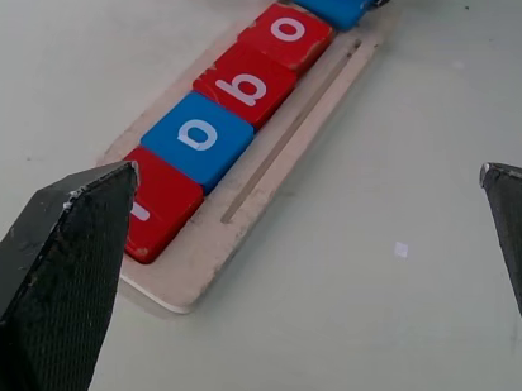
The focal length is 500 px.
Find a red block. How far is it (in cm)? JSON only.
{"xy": [286, 33], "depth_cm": 21.9}
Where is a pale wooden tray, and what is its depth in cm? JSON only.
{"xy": [180, 276], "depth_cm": 16.3}
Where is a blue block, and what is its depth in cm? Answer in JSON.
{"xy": [199, 137], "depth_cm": 18.8}
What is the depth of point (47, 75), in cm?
21.2
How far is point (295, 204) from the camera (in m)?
0.182
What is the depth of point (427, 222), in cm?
18.0
